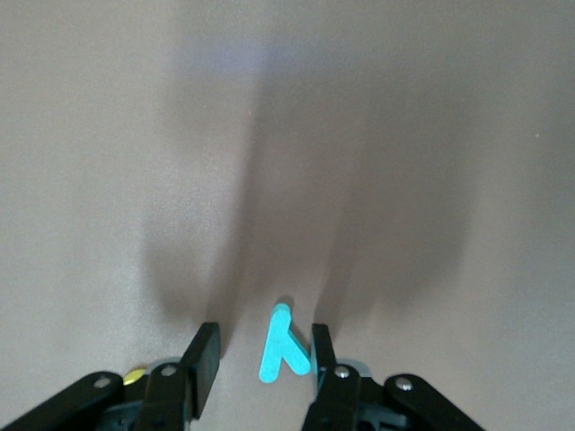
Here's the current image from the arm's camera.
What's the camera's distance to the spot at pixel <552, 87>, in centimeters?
15.3 centimeters
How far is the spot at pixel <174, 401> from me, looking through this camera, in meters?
0.098 meters
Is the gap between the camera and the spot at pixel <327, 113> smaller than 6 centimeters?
no
